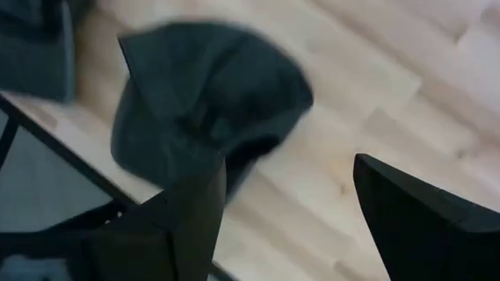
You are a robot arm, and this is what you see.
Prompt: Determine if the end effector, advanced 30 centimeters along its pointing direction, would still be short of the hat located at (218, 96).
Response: no

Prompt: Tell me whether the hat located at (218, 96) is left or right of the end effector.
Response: left

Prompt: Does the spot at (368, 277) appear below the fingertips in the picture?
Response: yes

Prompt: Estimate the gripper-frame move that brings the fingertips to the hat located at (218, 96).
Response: left: 6.3 centimeters, down: 2.4 centimeters, forward: 19.3 centimeters

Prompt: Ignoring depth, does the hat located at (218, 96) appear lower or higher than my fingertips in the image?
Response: higher

